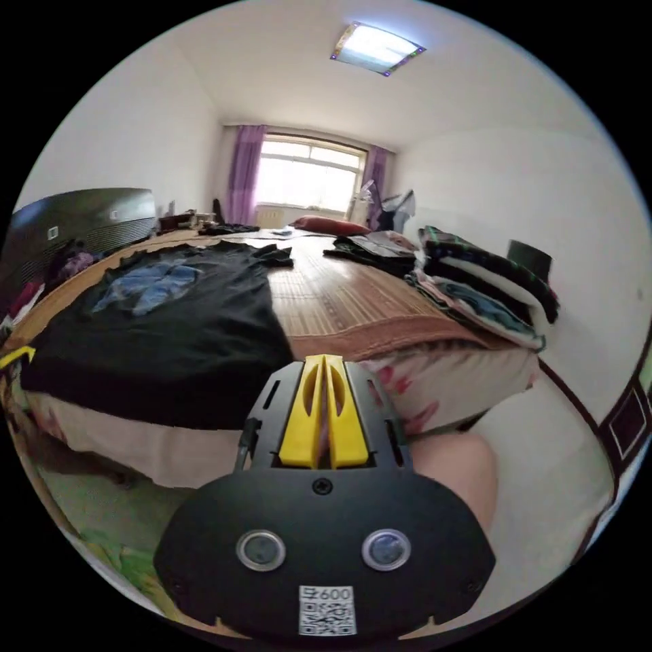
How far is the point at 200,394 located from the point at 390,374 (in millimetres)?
236

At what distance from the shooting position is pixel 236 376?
0.20 m

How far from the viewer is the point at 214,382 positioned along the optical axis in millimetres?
196

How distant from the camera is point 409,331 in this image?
0.27 metres

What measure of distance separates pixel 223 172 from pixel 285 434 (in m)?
5.30

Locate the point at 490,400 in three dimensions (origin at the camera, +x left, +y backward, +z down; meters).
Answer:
(-0.410, -0.351, 0.164)

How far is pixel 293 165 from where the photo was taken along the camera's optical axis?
11.577 feet

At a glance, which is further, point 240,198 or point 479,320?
point 240,198

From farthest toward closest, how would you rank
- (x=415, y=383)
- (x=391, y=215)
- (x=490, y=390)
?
1. (x=391, y=215)
2. (x=490, y=390)
3. (x=415, y=383)

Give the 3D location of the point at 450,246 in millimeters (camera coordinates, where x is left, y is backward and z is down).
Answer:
(-299, -368, -203)

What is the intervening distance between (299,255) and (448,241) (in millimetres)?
517

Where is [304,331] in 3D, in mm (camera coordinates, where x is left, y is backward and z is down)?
(28, -287, -4)

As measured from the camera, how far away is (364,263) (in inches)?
25.90

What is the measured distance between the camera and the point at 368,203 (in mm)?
3216

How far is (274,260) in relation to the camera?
1.972 ft

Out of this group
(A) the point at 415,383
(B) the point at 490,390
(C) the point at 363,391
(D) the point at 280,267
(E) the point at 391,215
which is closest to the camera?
(C) the point at 363,391

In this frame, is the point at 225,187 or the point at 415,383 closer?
the point at 415,383

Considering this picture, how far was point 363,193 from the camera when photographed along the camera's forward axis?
3088mm

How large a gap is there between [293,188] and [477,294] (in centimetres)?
502.3

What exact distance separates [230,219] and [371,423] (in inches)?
197.43

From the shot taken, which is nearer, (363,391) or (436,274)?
(363,391)

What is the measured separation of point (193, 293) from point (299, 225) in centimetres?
151.1

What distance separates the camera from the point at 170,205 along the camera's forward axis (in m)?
1.77
